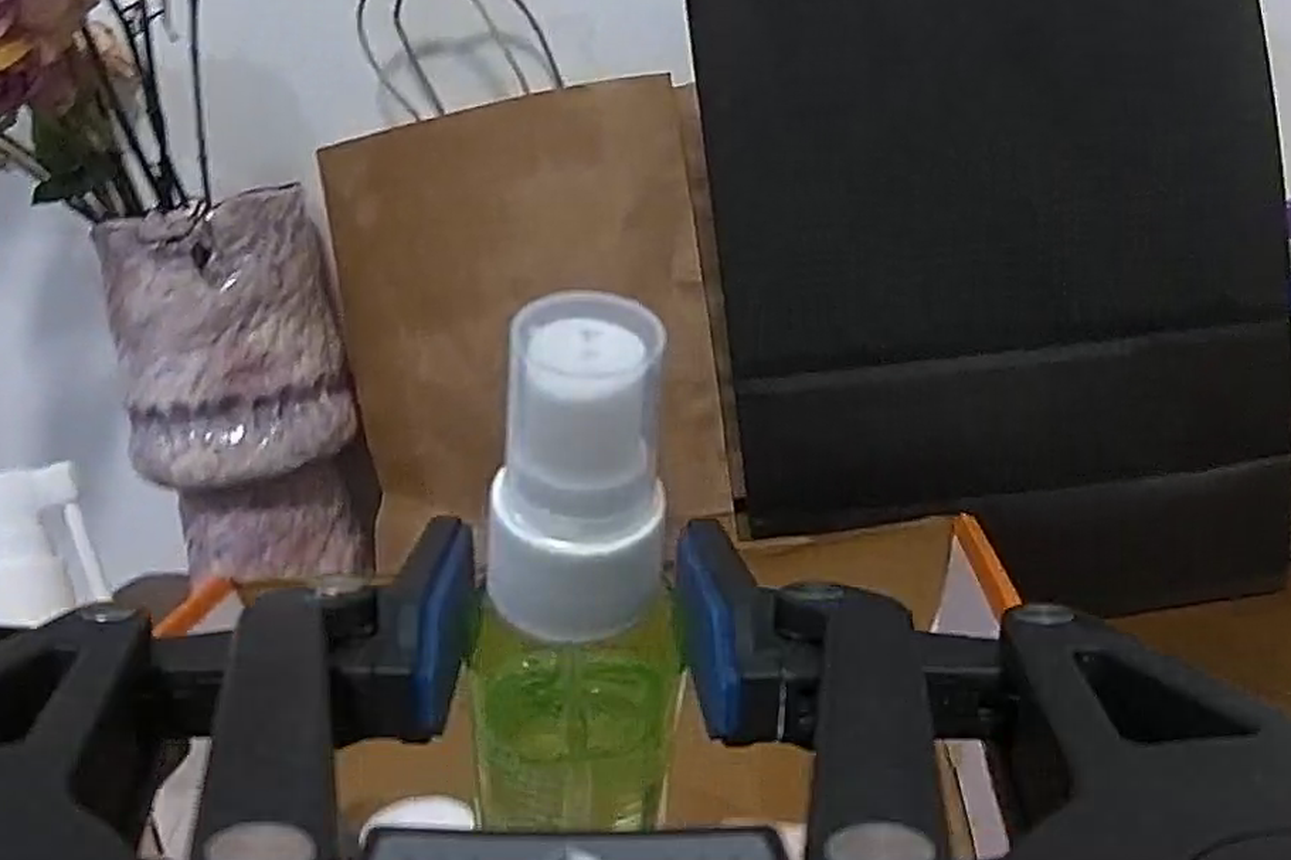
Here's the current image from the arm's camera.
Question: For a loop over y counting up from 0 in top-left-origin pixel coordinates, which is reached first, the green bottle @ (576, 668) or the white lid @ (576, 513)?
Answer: the white lid

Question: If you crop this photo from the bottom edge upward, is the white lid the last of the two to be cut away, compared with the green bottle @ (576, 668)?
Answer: yes

